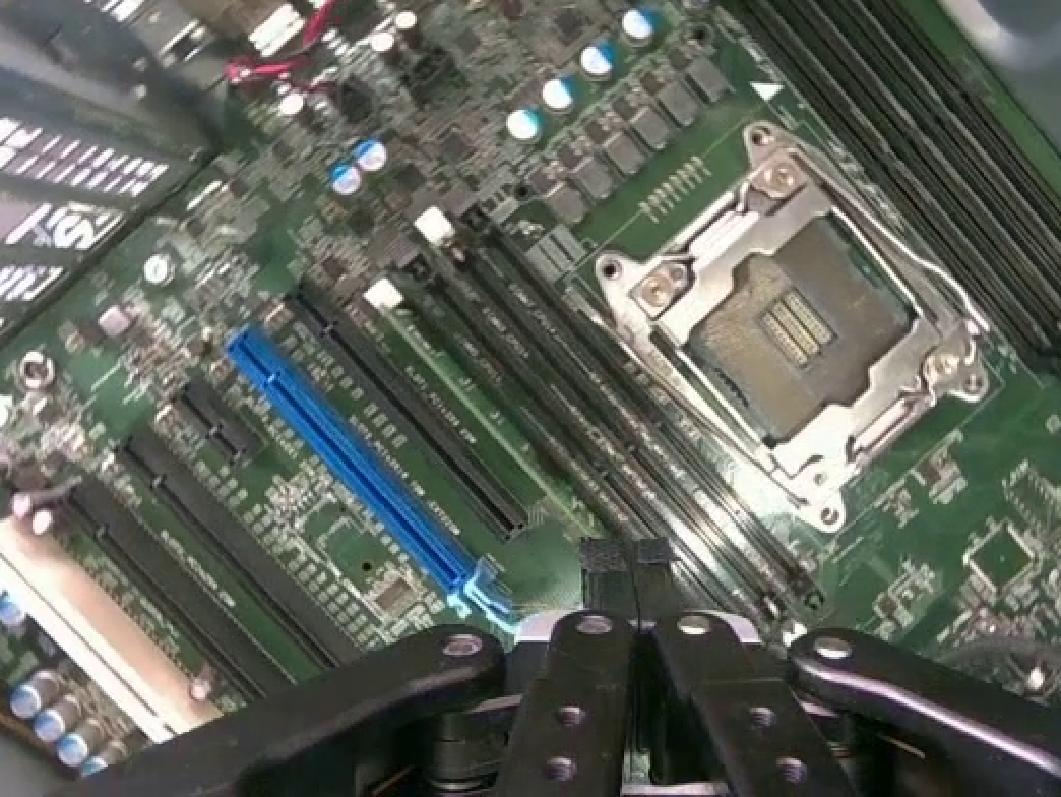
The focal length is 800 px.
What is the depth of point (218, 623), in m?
0.22
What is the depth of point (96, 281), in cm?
21.9
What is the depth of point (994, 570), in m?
0.23
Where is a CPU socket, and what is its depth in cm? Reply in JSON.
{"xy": [787, 318], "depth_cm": 22.6}
